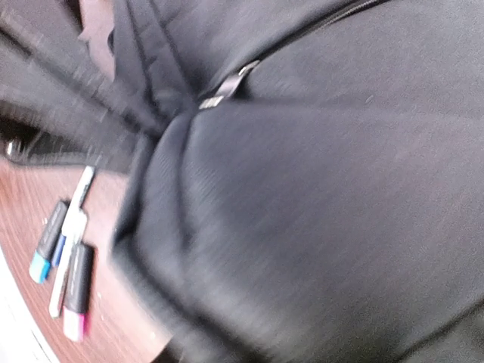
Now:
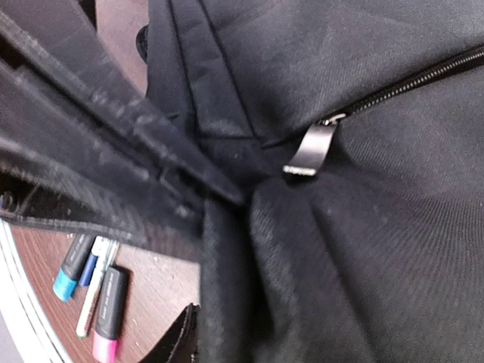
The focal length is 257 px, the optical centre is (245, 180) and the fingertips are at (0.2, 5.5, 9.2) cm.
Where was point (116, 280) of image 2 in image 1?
[82, 256]
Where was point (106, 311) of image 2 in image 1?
[73, 286]
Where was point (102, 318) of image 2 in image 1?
[70, 293]
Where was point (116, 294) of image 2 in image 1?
[82, 269]
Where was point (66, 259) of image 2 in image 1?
[40, 241]
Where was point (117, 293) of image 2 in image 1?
[83, 268]
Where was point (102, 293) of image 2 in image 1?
[70, 270]
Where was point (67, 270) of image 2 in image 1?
[41, 251]
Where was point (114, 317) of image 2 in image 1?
[81, 292]
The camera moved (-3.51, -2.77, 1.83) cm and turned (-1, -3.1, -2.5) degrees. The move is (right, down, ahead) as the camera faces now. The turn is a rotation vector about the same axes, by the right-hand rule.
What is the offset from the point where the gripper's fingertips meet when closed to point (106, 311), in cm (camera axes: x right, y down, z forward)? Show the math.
Same point in image 1: (73, 286)
Lens distortion: too large to triangulate
Depth ≈ 19.6 cm
Right of the camera ≈ -13.2 cm
Down from the camera ≈ 12.4 cm
From the fingertips = (right, down, depth) − fingertips = (-13.2, 12.4, 19.6) − (0.2, 5.5, 9.2) = (-13.4, 6.9, 10.4) cm
If I closed now, would that point be between the fingertips? no
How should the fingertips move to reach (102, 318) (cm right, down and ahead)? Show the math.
Same point in image 1: (70, 293)
Lens distortion: too large to triangulate
Depth ≈ 19.4 cm
Right of the camera ≈ -13.7 cm
Down from the camera ≈ 13.2 cm
From the fingertips = (right, down, depth) − fingertips = (-13.7, 13.2, 19.4) − (0.2, 5.5, 9.2) = (-13.9, 7.7, 10.2) cm
If I closed now, would that point be between the fingertips? no
